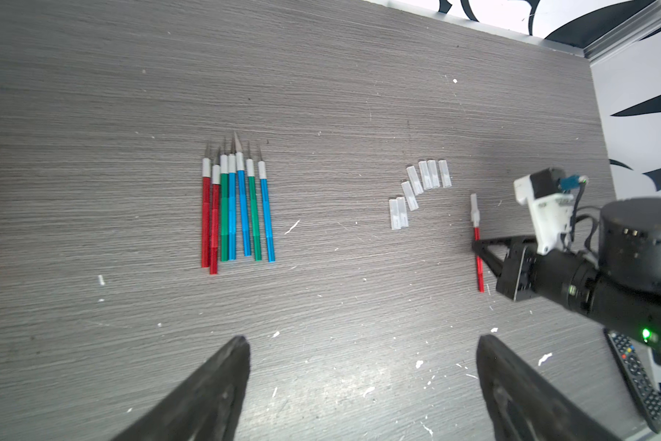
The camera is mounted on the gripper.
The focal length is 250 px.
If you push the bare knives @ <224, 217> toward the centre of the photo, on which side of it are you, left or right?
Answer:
left
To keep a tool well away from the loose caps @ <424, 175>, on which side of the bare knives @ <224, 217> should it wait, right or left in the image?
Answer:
left
